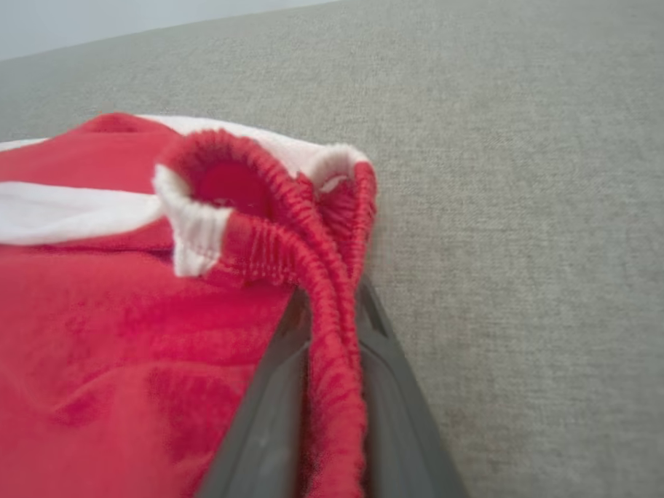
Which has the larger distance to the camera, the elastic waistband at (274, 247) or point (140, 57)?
point (140, 57)
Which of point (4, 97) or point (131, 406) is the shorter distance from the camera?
point (131, 406)
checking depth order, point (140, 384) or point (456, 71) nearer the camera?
point (140, 384)
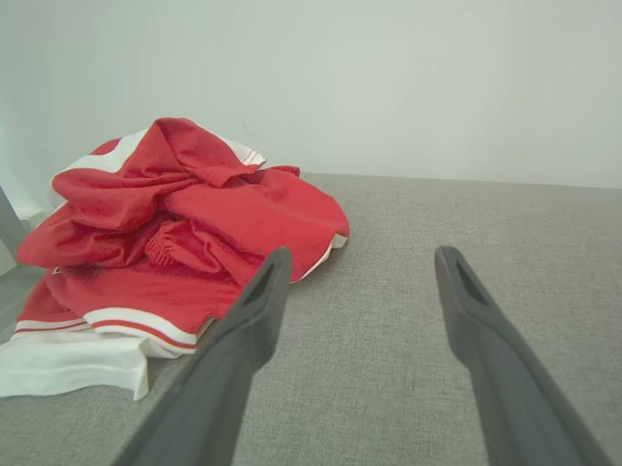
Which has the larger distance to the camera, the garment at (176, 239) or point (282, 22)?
point (282, 22)
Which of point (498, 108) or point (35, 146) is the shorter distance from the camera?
point (498, 108)
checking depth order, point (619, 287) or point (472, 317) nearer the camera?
point (472, 317)
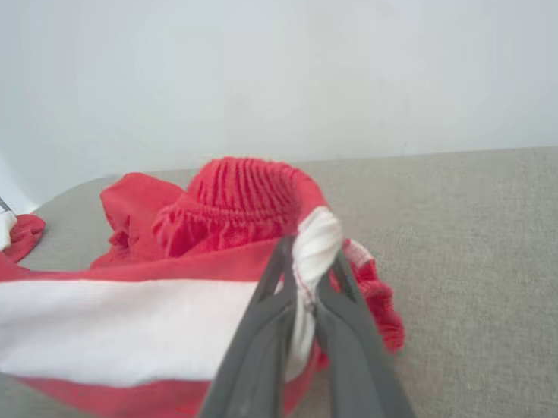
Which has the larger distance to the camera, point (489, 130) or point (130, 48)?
point (130, 48)
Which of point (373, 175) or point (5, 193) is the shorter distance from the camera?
point (373, 175)
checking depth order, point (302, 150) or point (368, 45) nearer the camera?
point (368, 45)
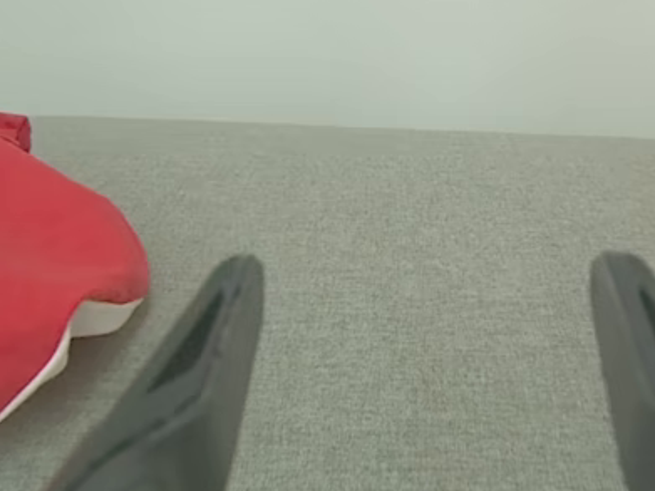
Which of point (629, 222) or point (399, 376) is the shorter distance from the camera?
point (399, 376)
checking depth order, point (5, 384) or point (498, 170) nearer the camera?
point (5, 384)
